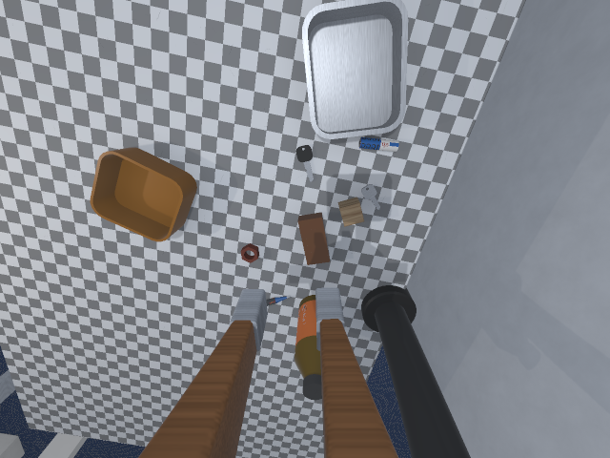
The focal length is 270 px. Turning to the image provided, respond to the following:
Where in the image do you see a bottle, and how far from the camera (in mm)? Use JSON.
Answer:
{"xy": [308, 349], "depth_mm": 362}

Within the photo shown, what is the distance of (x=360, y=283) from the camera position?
453 mm

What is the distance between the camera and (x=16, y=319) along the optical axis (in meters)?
0.515

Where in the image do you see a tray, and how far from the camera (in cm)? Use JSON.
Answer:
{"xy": [355, 67], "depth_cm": 32.7}

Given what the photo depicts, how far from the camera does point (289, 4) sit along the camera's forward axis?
0.308 m

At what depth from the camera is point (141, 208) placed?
412 millimetres

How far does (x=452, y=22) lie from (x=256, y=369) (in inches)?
24.94

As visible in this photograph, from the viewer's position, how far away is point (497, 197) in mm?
707

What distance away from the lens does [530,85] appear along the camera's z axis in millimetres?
668

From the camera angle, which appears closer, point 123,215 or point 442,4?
point 442,4

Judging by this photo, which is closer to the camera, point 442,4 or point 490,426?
point 442,4

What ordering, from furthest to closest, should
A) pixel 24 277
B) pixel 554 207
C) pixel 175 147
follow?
pixel 554 207 → pixel 24 277 → pixel 175 147

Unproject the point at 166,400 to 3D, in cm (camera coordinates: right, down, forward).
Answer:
(-30.7, 37.9, 59.2)

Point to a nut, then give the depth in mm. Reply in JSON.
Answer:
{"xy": [249, 257], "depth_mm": 434}

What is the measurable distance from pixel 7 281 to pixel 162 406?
1.286 feet

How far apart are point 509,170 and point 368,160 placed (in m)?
0.535

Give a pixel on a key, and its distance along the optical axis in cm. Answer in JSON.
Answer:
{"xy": [306, 158], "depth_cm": 37.2}

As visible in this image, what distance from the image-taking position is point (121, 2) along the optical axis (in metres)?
0.314

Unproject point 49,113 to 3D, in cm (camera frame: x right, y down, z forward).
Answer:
(-34.9, -15.8, 36.5)

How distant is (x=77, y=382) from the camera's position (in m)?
0.580

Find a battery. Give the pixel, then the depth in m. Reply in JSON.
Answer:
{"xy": [378, 144], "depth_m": 0.351}

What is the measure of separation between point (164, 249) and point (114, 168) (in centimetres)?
14.0

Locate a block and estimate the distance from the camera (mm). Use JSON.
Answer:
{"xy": [351, 212], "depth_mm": 371}
